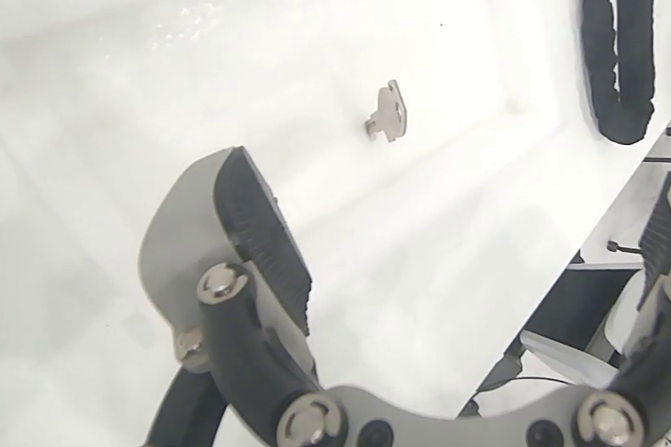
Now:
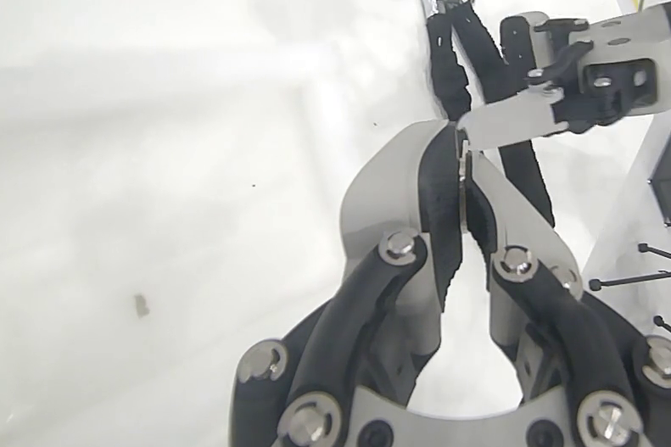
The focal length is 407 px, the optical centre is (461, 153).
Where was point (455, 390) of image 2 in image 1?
[543, 224]
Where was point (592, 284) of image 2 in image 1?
hidden
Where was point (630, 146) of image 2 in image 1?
out of view
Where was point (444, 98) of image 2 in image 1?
out of view
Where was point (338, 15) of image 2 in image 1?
out of view
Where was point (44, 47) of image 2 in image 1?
out of view
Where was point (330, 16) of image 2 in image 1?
out of view
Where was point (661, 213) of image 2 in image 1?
out of view
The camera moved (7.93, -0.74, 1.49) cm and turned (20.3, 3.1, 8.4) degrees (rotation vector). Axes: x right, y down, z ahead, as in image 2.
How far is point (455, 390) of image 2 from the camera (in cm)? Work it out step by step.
Match in image 1: (543, 224)
Lens distortion: small
With the camera's turn undone = (543, 224) rotated by (-20.3, -3.1, -8.4) degrees = (552, 374)
Shift in x = 552 - 455 = 97 px
Pixels from centre = 552 - 461 = 91 px
Depth = (focal length × move right - pixels from centre × move ahead) / shift = (407 × 7.93 - 91 × 1.49) / 97 = (3227.51 - 135.59) / 97 = 3091.92 / 97 = 31.9 cm
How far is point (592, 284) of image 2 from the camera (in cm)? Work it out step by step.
Match in image 1: hidden, so can't triangulate
Depth ≈ 192.6 cm
